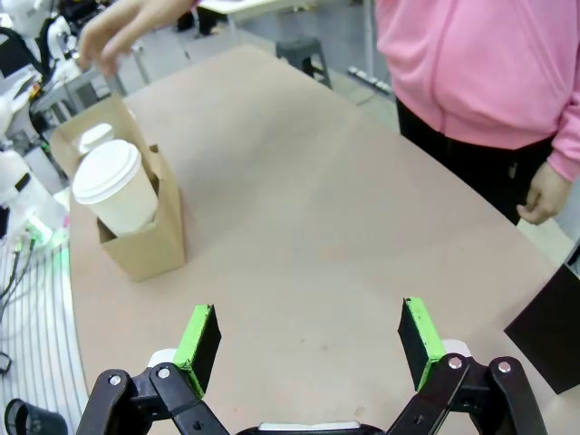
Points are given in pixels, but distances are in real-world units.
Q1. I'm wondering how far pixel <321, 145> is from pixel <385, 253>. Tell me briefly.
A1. My estimate is 23.8cm.

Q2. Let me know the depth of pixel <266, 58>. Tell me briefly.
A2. Approximately 83.5cm.

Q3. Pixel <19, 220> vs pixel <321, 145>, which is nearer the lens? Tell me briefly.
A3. Pixel <321, 145>, it seems.

